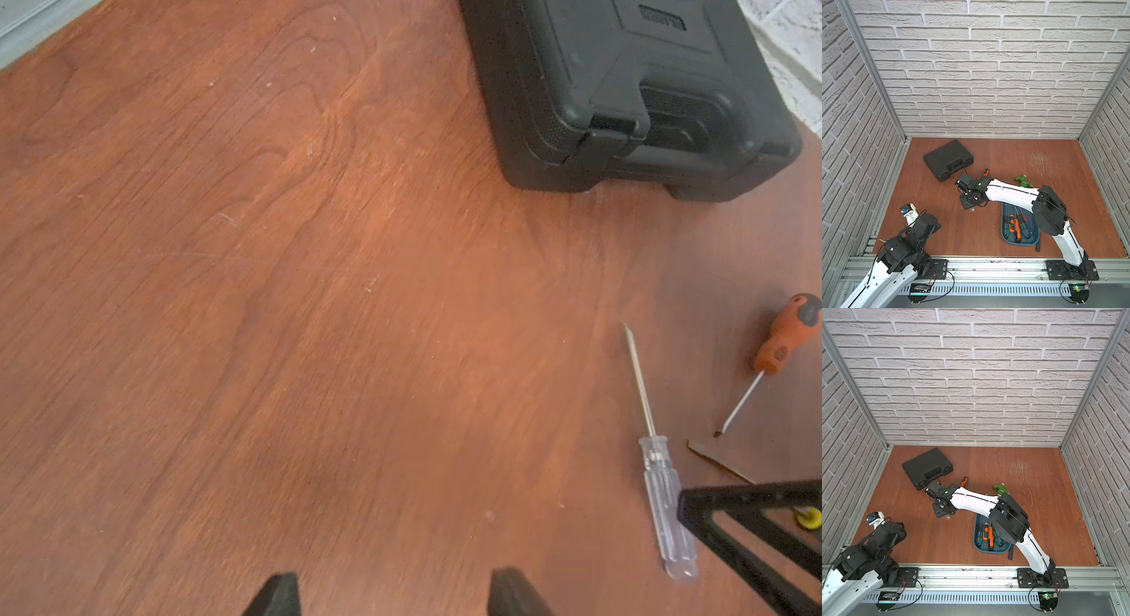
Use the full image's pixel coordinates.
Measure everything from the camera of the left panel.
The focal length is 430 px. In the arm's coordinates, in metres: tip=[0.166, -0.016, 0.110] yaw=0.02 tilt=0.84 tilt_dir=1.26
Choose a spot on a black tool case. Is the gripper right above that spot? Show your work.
Black tool case: pixel (621, 70)
Spot straight below the gripper: (318, 534)
Gap right in the image ≈ 0.163 m
Gap up in the image ≈ 0.248 m
Image right, in the arm's axes = (cos(yaw), sin(yaw)) = (cos(0.02), sin(0.02)) = (1.000, 0.020)
Image up, in the arm's axes = (-sin(yaw), cos(yaw)) = (-0.020, 1.000)
Move = gap right × image right + gap up × image up = 0.163 × (1.000, 0.020) + 0.248 × (-0.020, 1.000) = (0.158, 0.251) m
Target = tip + move = (0.166, -0.016) + (0.158, 0.251) = (0.324, 0.235) m
Length of the move = √(0.158² + 0.251²) = 0.297 m
Lined up (within 0.02 m)? 0.297 ≥ 0.02, so no
